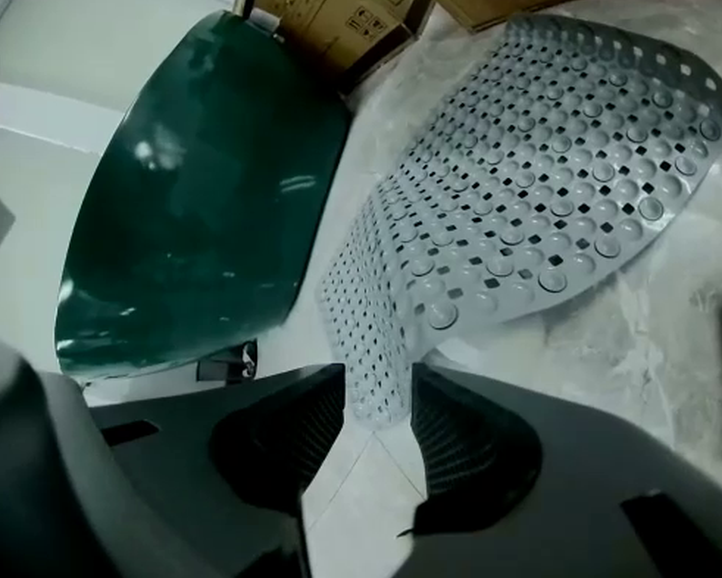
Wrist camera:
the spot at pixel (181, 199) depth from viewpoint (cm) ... 37
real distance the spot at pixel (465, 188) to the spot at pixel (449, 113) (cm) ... 16
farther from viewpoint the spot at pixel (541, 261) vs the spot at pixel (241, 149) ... spot at pixel (241, 149)
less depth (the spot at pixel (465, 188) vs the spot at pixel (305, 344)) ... spot at pixel (465, 188)
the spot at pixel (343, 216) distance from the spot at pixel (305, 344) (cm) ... 33
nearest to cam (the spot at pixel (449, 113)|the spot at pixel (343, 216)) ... spot at pixel (449, 113)
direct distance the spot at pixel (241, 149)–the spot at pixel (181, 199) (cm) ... 17
